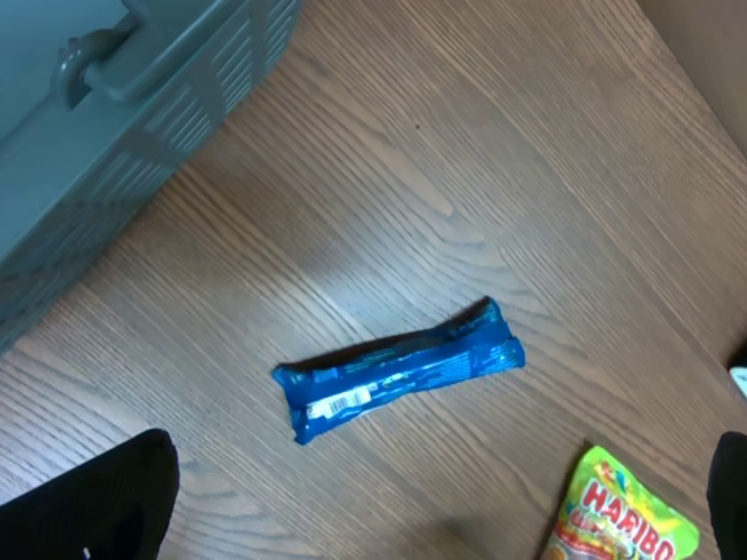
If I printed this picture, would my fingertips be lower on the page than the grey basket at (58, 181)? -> Yes.
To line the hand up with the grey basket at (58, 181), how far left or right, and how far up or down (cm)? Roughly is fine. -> The gripper is lined up with the grey basket at (58, 181) once it moves 12 cm left and 3 cm up.
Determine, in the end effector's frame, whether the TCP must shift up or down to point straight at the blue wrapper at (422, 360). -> To aim directly at the blue wrapper at (422, 360), the end effector must shift, in its own frame, down.
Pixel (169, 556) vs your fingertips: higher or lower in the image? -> In the image, pixel (169, 556) appears lower than the fingertips.
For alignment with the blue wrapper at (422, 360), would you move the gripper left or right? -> With respect to the fingers, the blue wrapper at (422, 360) is located on the left.
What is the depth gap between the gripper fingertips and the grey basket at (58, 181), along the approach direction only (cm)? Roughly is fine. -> The approach-axis offset between the TCP and the grey basket at (58, 181) is 9 cm.
